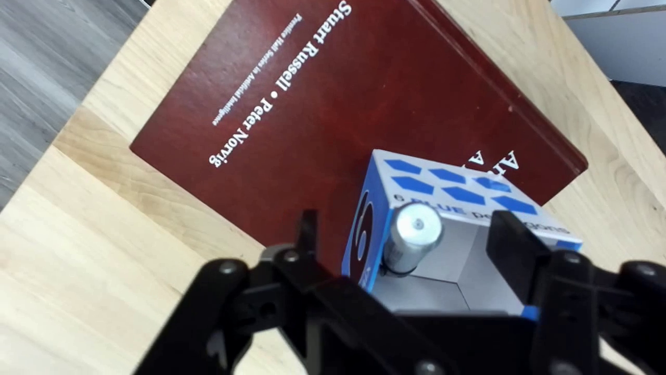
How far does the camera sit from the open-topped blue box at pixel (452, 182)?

The depth is 21.9 centimeters.

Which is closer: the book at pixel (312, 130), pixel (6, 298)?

The book at pixel (312, 130) is the nearer one.

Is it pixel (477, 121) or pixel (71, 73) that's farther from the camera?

The farther one is pixel (71, 73).

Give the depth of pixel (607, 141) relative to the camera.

The camera is 29.1 centimeters from pixel (607, 141).

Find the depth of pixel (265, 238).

The camera is 27.6 centimeters from pixel (265, 238).

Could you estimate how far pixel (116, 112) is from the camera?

About 28.0 centimeters.

